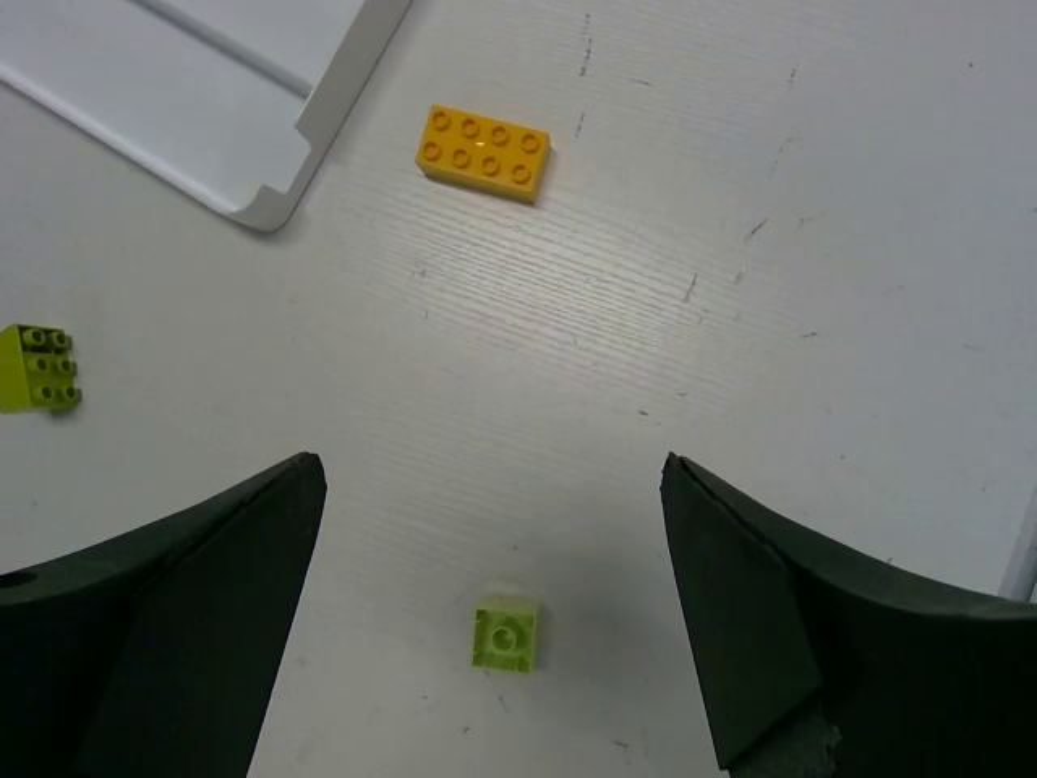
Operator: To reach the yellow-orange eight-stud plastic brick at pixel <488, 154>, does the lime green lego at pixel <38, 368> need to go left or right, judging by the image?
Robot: Right.
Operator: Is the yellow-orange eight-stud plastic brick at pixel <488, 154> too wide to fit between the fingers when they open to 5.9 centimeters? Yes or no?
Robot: No.
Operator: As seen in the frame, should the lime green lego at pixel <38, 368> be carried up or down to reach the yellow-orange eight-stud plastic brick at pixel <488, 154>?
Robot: Up.
